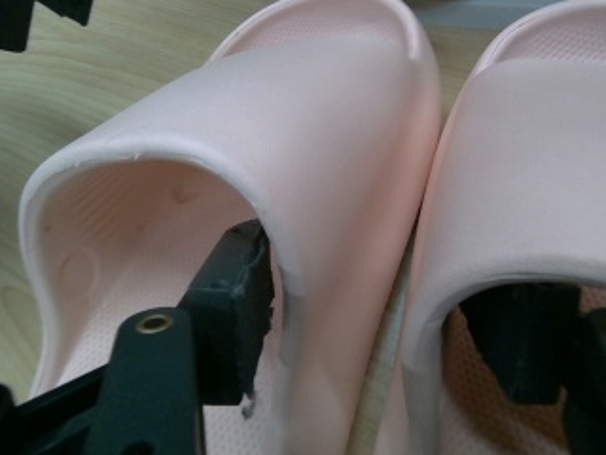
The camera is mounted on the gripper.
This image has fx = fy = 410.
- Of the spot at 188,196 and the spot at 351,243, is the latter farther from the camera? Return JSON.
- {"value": false}
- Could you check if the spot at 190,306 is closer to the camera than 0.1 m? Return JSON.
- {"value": true}
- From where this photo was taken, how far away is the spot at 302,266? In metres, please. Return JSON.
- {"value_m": 0.078}
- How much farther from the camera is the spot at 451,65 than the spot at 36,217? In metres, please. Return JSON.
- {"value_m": 0.072}
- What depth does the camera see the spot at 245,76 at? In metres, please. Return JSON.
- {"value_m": 0.096}
